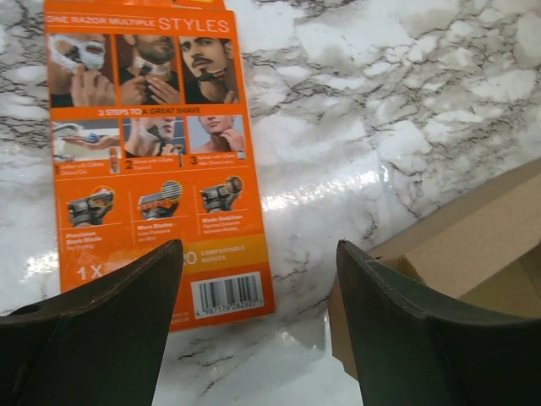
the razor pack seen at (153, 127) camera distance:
17.0 centimeters
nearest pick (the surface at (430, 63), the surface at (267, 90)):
the surface at (267, 90)
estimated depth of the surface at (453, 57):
26.6 centimeters
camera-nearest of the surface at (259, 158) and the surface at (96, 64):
the surface at (96, 64)
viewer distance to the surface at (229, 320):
16.5 centimeters
